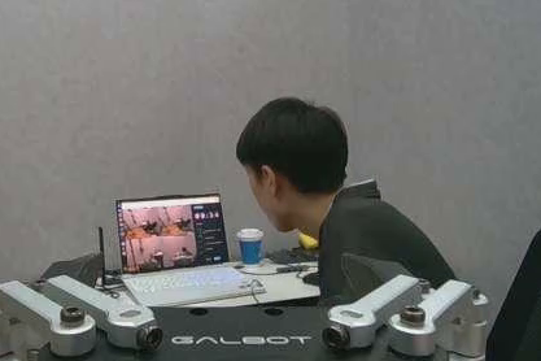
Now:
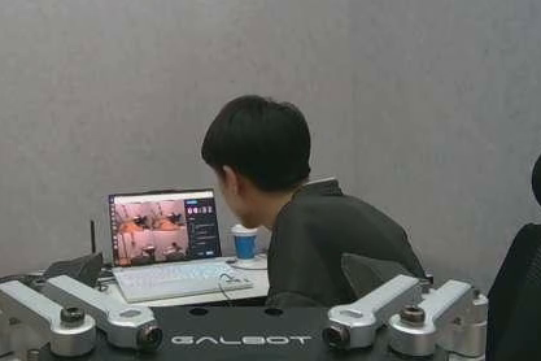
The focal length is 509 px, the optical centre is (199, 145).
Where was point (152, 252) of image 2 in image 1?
[160, 258]
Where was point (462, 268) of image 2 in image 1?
[472, 270]
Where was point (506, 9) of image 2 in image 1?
[514, 17]
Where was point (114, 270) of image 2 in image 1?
[123, 277]
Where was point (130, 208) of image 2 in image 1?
[137, 214]
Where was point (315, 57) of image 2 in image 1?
[316, 63]
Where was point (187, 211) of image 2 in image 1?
[194, 216]
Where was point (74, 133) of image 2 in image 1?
[77, 137]
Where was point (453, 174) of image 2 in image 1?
[459, 178]
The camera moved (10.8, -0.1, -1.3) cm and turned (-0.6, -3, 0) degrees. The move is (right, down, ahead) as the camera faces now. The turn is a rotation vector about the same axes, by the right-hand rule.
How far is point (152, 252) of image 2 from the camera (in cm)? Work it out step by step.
Same point in image 1: (160, 258)
Lens distortion: small
Without the rotation = (160, 258) rotated by (0.6, 3, 0) degrees = (187, 252)
Shift in x = 187 − 152 = 35 px
Pixels from centre = 187 − 199 = -12 px
Depth = (focal length × move right − pixels from centre × move ahead) ÷ shift = (509 × 10.8 − (-12) × (-1.3)) ÷ 35 = (5497.2 − 15.6) ÷ 35 = 5481.6 ÷ 35 = 156.6 cm
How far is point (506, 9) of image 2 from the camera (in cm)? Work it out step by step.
Same point in image 1: (514, 17)
Lens distortion: small
Without the rotation = (514, 17) rotated by (0.6, 3, 0) degrees = (553, 7)
Shift in x = 553 − 506 = 47 px
Pixels from centre = 553 − 199 = 354 px
Depth = (focal length × move right − pixels from centre × move ahead) ÷ shift = (509 × 10.8 − 354 × (-1.3)) ÷ 47 = (5497.2 − (-460.2)) ÷ 47 = 5957.4 ÷ 47 = 126.8 cm
